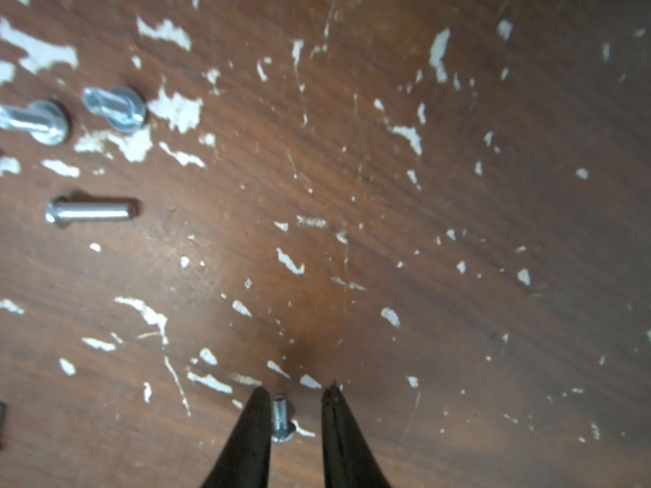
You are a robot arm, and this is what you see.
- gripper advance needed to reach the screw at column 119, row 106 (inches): 1.0
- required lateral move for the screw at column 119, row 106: left
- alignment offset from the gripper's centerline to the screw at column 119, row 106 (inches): 2.0 to the left and 3.3 up
